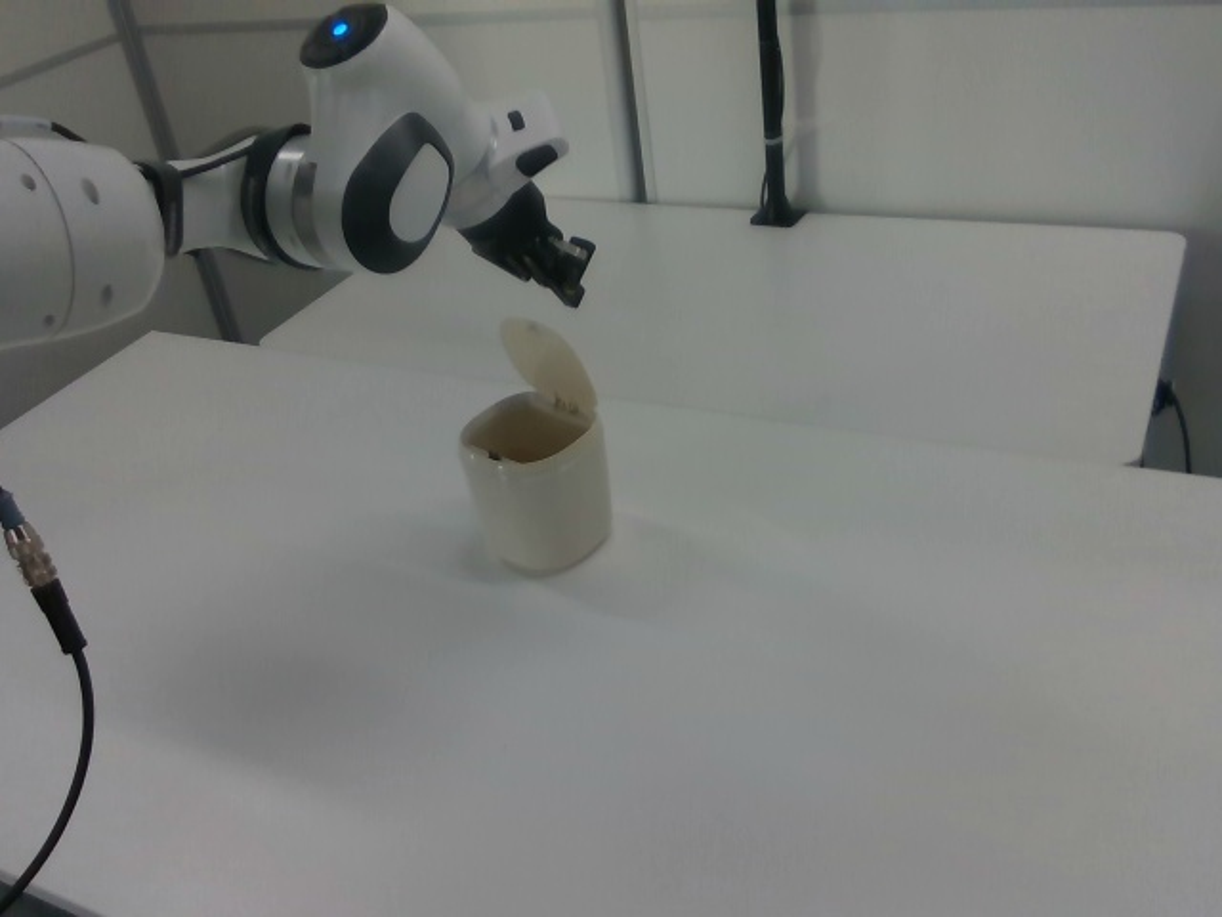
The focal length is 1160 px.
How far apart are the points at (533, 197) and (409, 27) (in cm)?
18.5
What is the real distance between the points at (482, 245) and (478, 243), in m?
0.004
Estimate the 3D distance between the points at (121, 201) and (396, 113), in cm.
23.5
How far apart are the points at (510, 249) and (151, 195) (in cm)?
35.7
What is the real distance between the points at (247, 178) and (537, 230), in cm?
24.0
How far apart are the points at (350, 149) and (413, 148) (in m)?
0.043
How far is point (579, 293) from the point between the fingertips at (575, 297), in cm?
1.8
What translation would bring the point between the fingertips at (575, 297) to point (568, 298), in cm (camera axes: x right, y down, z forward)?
-0.6, 0.5, -2.0
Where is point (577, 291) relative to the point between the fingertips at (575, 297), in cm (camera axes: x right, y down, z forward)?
0.2, -0.2, -2.4
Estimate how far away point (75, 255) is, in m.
0.605
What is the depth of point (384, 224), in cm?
79.6
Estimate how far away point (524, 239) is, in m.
0.960
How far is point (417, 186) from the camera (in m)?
0.809
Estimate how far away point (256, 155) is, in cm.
83.4
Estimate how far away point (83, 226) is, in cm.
60.4
